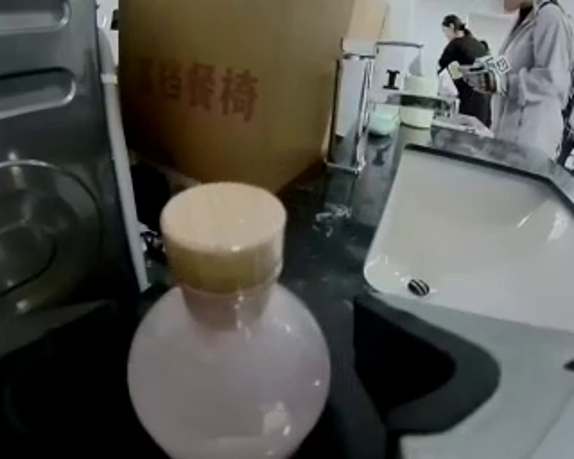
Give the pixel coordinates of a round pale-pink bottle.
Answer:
(226,386)

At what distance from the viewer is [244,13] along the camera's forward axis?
1.118 feet

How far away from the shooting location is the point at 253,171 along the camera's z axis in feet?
1.637

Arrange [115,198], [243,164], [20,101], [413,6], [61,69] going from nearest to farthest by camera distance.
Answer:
[20,101], [61,69], [115,198], [243,164], [413,6]

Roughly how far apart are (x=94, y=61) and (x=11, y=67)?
111mm

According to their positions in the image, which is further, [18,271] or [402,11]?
[402,11]

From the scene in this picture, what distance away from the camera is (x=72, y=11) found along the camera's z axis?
194 millimetres

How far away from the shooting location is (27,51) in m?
0.173

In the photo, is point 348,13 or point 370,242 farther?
point 348,13

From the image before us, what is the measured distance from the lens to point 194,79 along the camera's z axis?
17.29 inches

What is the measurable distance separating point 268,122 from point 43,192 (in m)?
0.360

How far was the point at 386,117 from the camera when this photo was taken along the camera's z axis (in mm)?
566

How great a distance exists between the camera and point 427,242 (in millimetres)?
363

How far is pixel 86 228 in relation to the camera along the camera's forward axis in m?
0.346

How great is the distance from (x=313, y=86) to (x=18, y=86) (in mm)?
400

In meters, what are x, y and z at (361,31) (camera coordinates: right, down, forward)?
(0.130, -0.306, 0.356)

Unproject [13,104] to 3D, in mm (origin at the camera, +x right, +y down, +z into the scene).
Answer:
(-306, -126, 188)

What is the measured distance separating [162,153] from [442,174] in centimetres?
61.3
